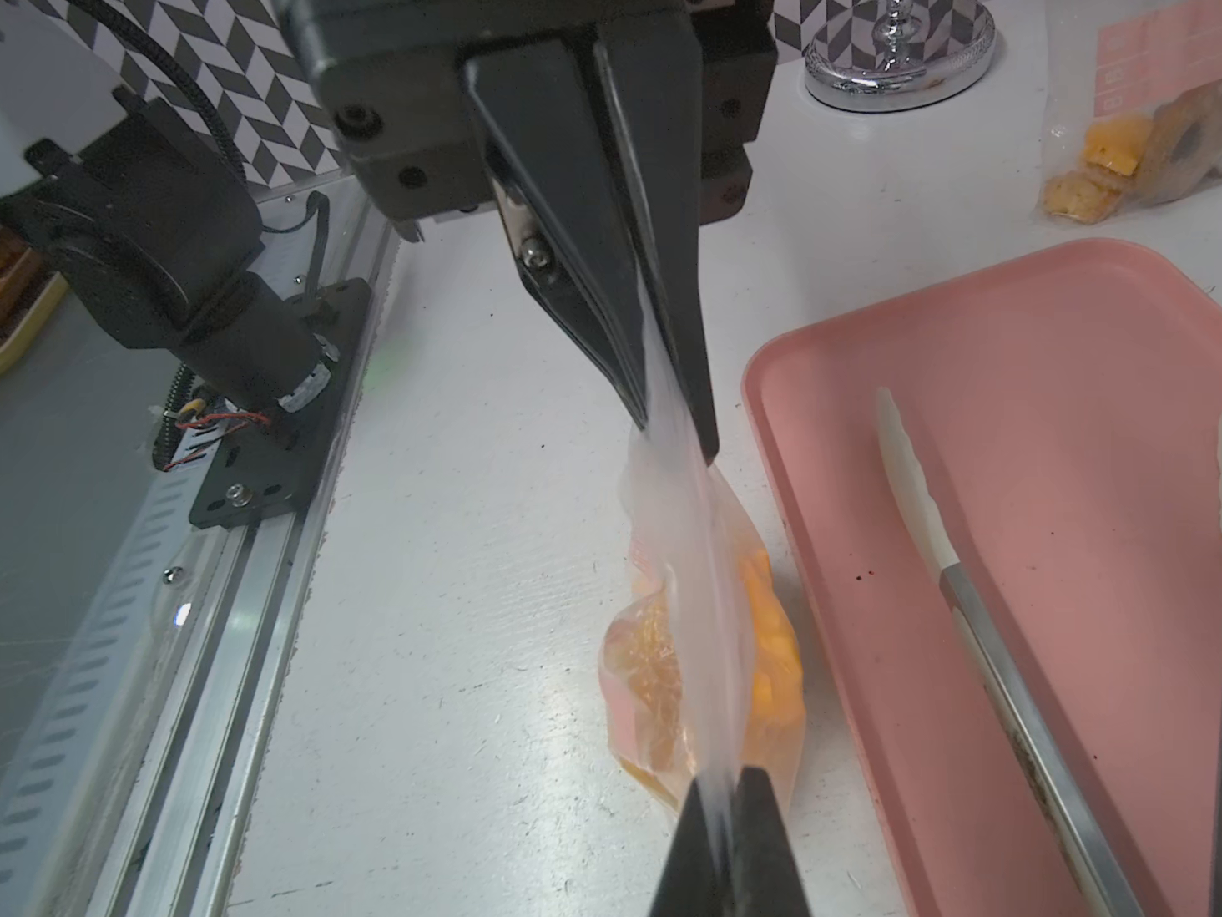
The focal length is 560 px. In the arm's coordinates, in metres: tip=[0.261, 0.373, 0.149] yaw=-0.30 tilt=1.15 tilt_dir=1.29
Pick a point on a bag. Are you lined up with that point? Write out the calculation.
Bag: at (1168, 39)
Where the gripper would land if lowered straight down: (713, 899)
Offset right in the image ≈ 0.244 m
Offset up in the image ≈ 0.334 m
Image right, in the arm's axes = (cos(yaw), sin(yaw)) = (cos(-0.30), sin(-0.30)) = (0.955, -0.296)
Image up, in the arm's axes = (-sin(yaw), cos(yaw)) = (0.296, 0.955)
Move = offset right · image right + offset up · image up = 0.244 · (0.955, -0.296) + 0.334 · (0.296, 0.955) = (0.332, 0.247) m
New position = tip + move = (0.261, 0.373) + (0.332, 0.247) = (0.593, 0.620) m
Distance to move = √(0.332² + 0.247²) = 0.414 m
Lined up (within 0.02 m)? 0.414 ≥ 0.02, so no
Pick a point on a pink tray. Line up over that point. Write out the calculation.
Pink tray: at (1062, 367)
Where the gripper would land if lowered straight down: (713, 899)
Offset right in the image ≈ 0.195 m
Offset up in the image ≈ 0.220 m
Image right, in the arm's axes = (cos(yaw), sin(yaw)) = (cos(-0.30), sin(-0.30)) = (0.955, -0.296)
Image up, in the arm's axes = (-sin(yaw), cos(yaw)) = (0.296, 0.955)
Move = offset right · image right + offset up · image up = 0.195 · (0.955, -0.296) + 0.220 · (0.296, 0.955) = (0.251, 0.152) m
New position = tip + move = (0.261, 0.373) + (0.251, 0.152) = (0.512, 0.525) m
Distance to move = √(0.251² + 0.152²) = 0.293 m
Lined up to begin with (within 0.02 m)? 0.293 ≥ 0.02, so no
